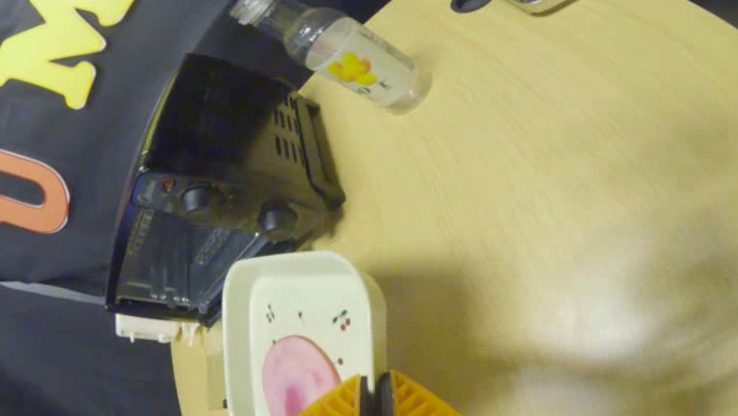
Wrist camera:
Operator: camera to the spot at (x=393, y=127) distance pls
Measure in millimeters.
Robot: 335
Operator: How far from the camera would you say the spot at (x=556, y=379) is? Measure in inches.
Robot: 6.3
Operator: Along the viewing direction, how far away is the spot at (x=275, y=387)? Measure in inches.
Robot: 6.9
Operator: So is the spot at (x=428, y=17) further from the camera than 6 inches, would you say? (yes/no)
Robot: Yes
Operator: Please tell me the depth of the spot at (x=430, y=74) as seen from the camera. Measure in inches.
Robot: 12.3
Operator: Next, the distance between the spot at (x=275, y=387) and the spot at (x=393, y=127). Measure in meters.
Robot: 0.279
